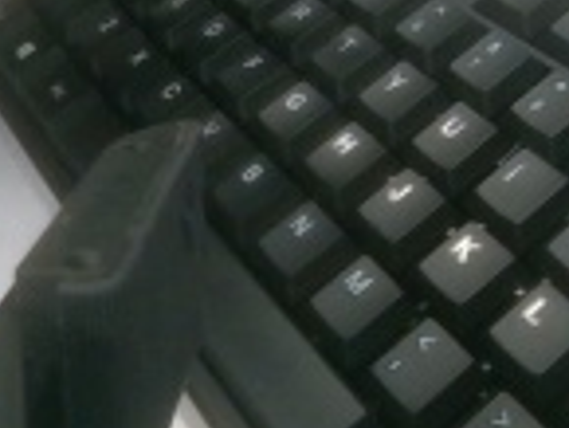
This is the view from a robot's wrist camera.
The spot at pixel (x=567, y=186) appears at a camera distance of 6.3 inches.
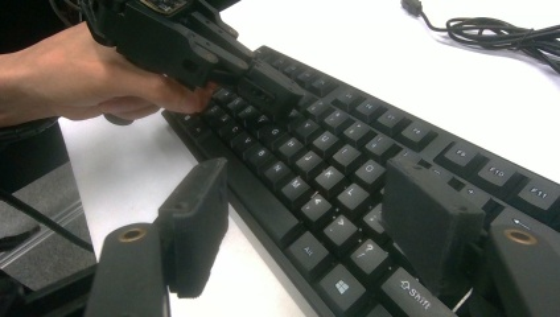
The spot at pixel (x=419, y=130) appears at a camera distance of 7.0 inches.
